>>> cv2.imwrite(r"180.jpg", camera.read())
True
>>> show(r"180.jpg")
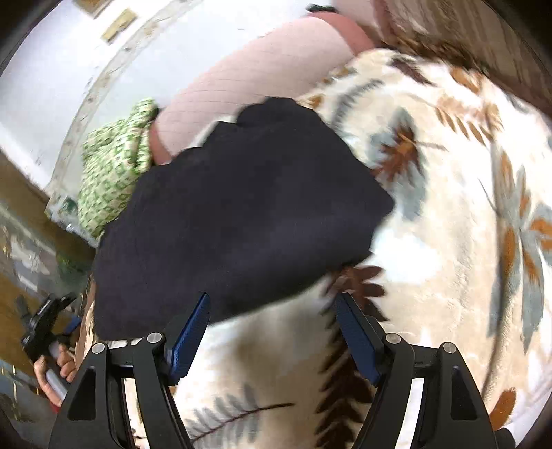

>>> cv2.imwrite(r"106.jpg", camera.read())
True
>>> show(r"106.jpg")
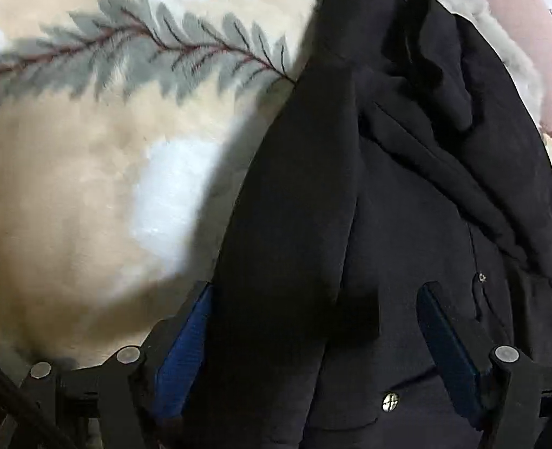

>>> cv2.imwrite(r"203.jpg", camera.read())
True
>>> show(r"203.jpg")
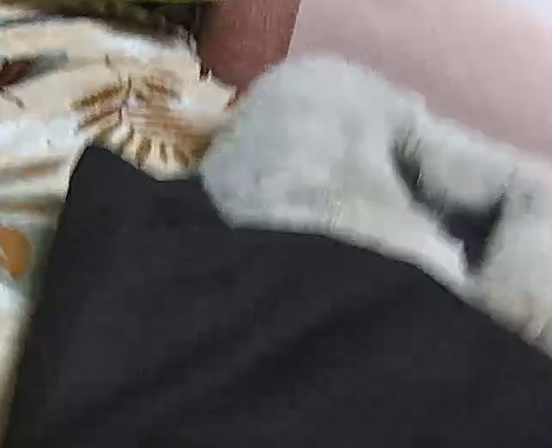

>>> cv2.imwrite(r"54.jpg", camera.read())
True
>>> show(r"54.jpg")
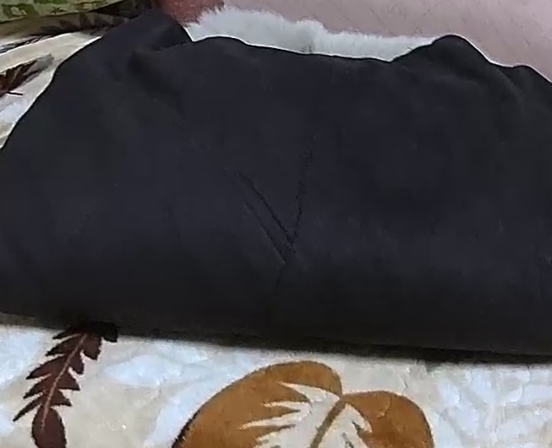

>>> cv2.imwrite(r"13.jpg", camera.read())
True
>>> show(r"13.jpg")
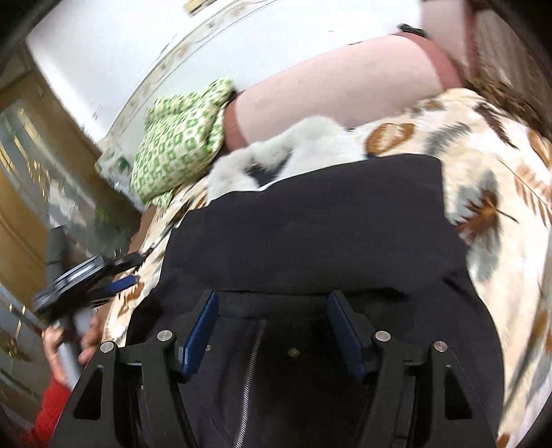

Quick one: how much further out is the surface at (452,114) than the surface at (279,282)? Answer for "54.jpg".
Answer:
The gap is 6.1 cm.
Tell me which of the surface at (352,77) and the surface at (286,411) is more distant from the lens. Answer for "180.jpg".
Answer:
The surface at (352,77) is further away.
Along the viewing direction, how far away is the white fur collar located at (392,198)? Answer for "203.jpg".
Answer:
Roughly 31.9 cm.
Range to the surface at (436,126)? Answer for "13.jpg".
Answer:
About 29.6 cm from the camera.
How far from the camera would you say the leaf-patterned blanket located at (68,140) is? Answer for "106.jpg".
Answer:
11.3 cm or so.
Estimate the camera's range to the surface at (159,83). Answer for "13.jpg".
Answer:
Close to 70.9 cm.
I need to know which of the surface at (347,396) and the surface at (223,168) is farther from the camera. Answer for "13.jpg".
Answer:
That's the surface at (223,168).
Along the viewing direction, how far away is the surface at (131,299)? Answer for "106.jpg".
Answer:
Around 11.6 cm.
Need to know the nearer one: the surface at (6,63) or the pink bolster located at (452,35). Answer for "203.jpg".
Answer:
It's the surface at (6,63).
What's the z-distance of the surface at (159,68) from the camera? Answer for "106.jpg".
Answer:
13.3 cm from the camera.
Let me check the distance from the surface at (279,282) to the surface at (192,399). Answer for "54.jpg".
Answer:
It comes to 6.8 cm.
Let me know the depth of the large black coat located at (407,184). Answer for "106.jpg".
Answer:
It's roughly 20.0 cm from the lens.
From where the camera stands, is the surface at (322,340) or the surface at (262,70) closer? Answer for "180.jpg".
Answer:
The surface at (322,340), it seems.
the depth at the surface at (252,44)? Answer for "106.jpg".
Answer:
About 17.1 cm.
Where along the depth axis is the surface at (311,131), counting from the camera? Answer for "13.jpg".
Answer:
Somewhere near 35.0 cm.
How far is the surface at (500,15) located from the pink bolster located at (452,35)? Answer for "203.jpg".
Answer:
It's about 10.7 cm.
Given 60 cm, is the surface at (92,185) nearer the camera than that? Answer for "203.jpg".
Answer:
yes
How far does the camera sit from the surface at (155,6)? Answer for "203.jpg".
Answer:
The depth is 54.2 cm.
